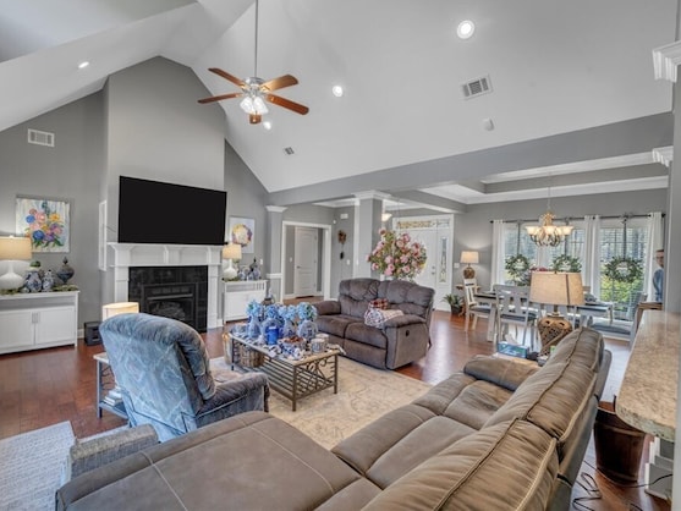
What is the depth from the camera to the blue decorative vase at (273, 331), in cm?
330.9
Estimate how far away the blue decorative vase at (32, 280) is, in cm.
454.7
